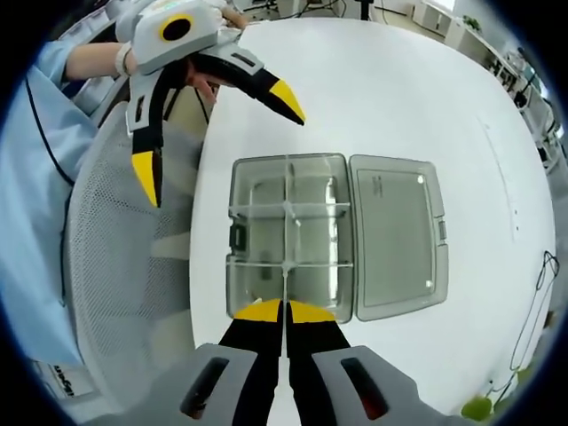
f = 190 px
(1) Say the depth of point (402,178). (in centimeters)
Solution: 17.7 centimeters
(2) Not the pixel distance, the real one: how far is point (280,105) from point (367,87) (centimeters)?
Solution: 20.7 centimeters
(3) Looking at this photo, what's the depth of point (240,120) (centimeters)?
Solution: 25.7 centimeters
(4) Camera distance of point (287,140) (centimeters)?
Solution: 23.6 centimeters
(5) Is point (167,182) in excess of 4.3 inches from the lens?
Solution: yes
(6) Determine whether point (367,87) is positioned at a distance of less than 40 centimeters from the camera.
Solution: yes
